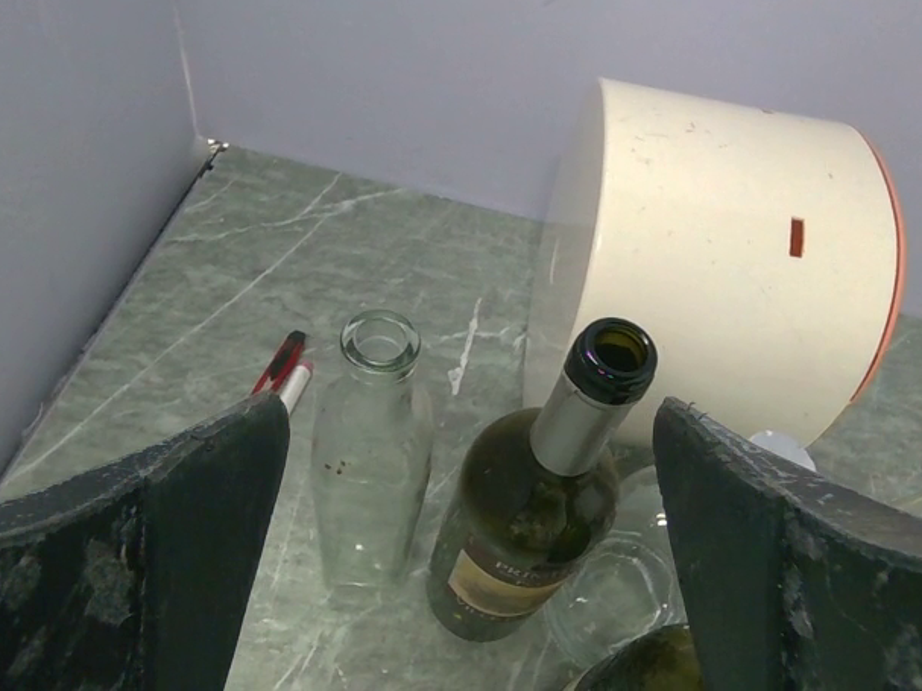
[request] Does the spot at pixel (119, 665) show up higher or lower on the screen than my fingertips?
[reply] The spot at pixel (119, 665) is lower in the 2D image.
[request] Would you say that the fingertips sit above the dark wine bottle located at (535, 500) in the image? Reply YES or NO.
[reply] YES.
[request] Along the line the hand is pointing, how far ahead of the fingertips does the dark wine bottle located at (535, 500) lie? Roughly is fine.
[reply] The dark wine bottle located at (535, 500) is 0.04 meters ahead.
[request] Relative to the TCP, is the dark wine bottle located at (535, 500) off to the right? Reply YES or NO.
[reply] YES.
